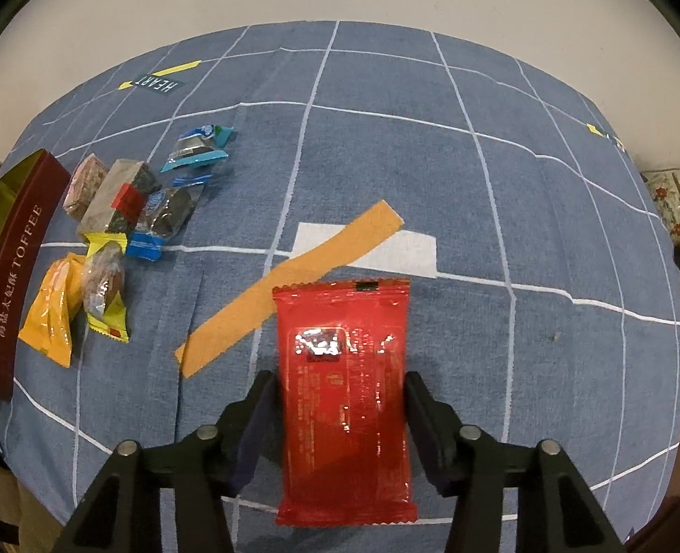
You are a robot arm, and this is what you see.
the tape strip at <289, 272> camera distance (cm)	13.9
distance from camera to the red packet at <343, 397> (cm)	10.2
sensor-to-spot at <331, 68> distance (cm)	21.6
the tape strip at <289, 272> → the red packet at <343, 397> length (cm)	6.6
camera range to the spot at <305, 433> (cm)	9.7
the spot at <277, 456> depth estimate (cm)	10.7
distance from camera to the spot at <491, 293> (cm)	13.5
